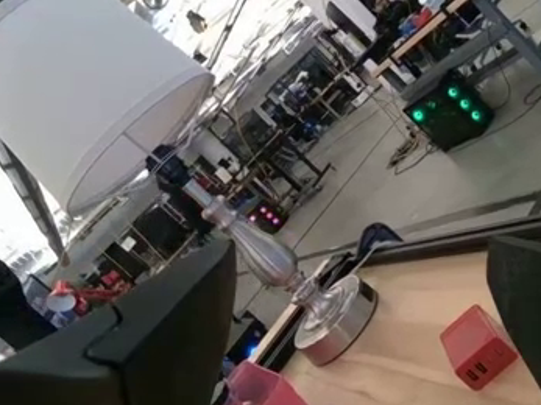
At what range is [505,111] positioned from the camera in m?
3.270

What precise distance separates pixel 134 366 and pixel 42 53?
586 mm

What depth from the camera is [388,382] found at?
19.89 inches

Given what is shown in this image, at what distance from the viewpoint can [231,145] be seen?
505.6cm

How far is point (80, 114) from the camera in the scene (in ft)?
1.838

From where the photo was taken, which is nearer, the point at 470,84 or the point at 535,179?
the point at 535,179

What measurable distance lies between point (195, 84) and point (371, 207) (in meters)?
3.641

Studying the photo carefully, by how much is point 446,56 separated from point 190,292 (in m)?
3.492

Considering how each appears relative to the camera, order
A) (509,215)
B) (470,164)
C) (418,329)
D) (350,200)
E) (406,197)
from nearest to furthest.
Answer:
1. (418,329)
2. (509,215)
3. (470,164)
4. (406,197)
5. (350,200)

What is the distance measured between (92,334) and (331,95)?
5118mm

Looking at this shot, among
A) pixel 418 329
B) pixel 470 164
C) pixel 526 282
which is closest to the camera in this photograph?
pixel 526 282

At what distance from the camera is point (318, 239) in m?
4.634

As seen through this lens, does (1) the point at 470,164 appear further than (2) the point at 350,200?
No

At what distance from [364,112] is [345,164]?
1.845 feet

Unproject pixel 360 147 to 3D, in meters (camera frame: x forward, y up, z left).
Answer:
(5.178, 0.577, -0.944)

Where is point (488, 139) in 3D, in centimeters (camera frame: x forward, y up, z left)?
(318.1, 41.4, -143.4)

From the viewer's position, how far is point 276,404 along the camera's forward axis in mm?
543

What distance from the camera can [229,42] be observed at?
190.21 inches

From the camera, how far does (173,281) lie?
0.084m

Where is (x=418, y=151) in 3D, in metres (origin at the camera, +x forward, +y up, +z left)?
(4.275, 0.440, -1.287)

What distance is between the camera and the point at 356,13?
3.199 meters

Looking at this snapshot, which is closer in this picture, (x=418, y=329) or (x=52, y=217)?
(x=418, y=329)

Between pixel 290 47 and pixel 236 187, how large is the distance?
1.473 metres
